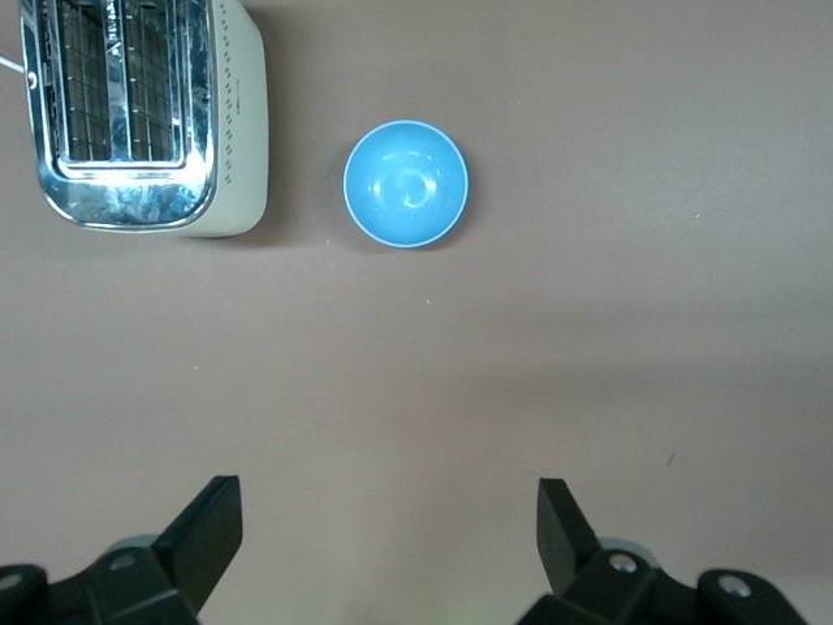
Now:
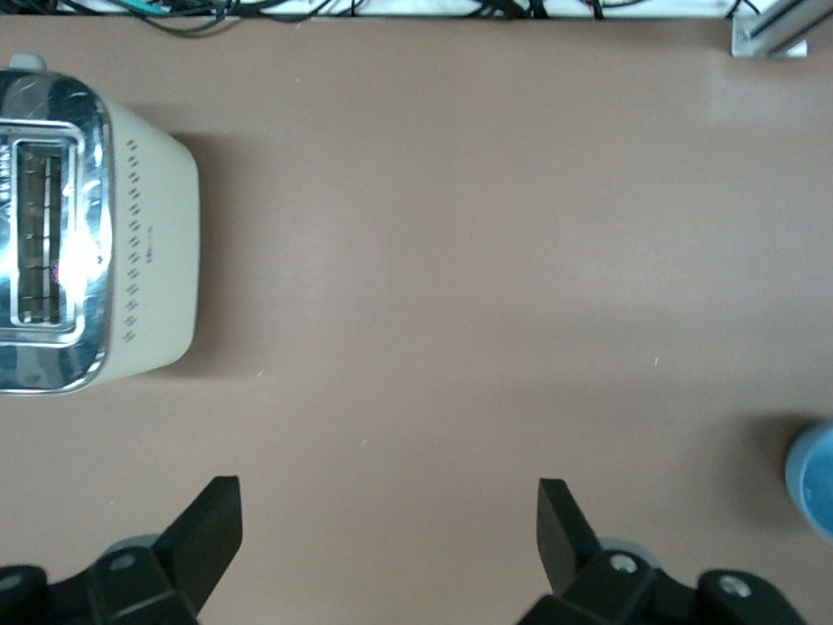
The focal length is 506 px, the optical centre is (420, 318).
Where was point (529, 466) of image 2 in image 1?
[579, 320]
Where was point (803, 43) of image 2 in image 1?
out of view
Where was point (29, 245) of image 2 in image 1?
[132, 90]
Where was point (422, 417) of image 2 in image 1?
[480, 277]
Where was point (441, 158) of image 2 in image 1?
[495, 25]
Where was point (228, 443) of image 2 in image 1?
[300, 307]
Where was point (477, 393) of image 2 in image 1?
[531, 253]
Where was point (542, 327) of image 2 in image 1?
[590, 189]
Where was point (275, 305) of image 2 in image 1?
[340, 174]
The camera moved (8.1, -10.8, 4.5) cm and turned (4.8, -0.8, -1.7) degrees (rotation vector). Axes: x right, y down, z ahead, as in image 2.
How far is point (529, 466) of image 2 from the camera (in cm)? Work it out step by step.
Match in image 1: (579, 320)
Lens distortion: small
Corrected for the turn = (579, 320) rotated by (-4.8, 0.8, 1.7) degrees = (587, 367)
Shift in y = 367 - 466 = -99 px
Pixels from centre = 367 - 318 = 49 px
Depth = (focal length · move down - pixels from centre · move ahead) / shift = (506 · (-10.8) - 49 · 4.5) / (-99) = (-5464.8 - 220.5) / (-99) = -5685.3 / (-99) = 57.4 cm
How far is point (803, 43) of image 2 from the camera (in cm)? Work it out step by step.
Match in image 1: out of view, so can't triangulate
Depth ≈ 53.5 cm
